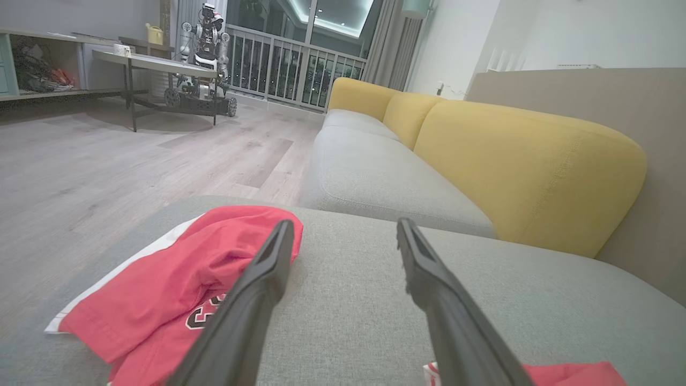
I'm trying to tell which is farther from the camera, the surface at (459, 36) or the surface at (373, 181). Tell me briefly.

Probably the surface at (459, 36).

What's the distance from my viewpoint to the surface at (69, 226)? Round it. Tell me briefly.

Looks like 0.8 meters.

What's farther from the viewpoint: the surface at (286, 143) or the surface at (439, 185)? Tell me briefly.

Farther: the surface at (286, 143)

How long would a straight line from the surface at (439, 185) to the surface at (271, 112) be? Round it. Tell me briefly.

About 3.3 meters apart.

